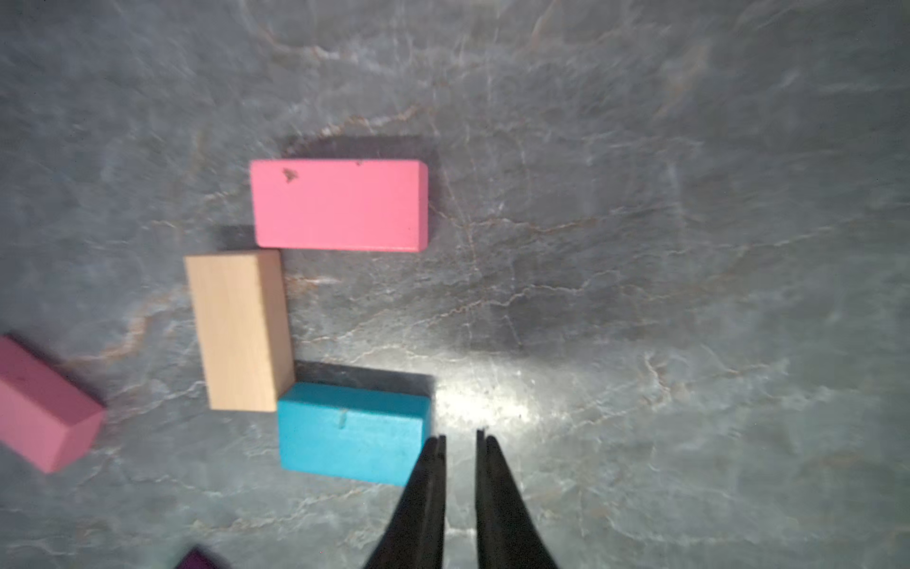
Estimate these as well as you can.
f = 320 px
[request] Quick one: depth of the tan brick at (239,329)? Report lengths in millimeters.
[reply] 123
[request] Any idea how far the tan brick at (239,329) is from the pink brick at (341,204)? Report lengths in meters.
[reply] 0.062
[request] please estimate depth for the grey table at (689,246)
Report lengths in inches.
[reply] 4.5
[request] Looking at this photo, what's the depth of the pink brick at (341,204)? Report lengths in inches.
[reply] 4.3
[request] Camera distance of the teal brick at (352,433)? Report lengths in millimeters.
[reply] 125
